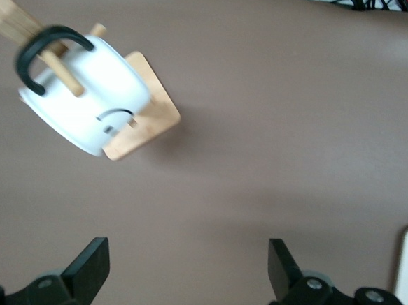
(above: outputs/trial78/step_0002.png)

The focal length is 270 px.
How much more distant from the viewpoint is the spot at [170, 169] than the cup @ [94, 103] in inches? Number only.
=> 11.2
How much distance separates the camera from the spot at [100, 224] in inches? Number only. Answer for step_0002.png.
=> 20.6
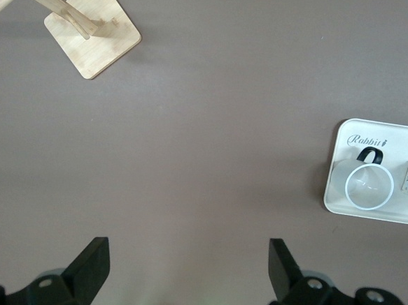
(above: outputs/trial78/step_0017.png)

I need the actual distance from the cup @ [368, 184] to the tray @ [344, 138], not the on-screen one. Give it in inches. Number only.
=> 4.8
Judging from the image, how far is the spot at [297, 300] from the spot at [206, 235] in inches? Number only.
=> 22.9
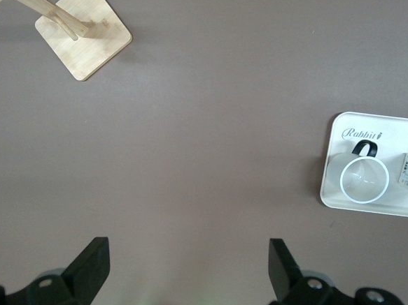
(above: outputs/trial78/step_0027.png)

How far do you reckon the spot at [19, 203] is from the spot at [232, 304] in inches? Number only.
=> 23.2
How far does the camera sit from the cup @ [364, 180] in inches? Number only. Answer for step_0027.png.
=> 23.5
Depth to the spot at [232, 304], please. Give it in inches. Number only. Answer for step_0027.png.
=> 26.7
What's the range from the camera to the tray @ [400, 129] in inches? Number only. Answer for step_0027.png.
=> 23.3
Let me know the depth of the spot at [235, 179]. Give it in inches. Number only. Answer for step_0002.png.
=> 20.6
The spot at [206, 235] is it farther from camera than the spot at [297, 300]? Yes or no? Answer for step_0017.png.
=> Yes.
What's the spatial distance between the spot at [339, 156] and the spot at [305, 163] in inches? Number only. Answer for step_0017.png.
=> 3.0
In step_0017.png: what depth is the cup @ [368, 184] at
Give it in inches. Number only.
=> 23.9
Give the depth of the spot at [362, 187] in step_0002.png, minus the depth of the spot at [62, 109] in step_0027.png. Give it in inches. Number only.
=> -4.3
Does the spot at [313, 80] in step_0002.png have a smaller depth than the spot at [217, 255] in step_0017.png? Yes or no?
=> Yes.
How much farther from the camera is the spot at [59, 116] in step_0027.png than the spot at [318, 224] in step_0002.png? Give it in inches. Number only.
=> 4.5
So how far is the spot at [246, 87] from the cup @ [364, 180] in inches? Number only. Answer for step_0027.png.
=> 13.2
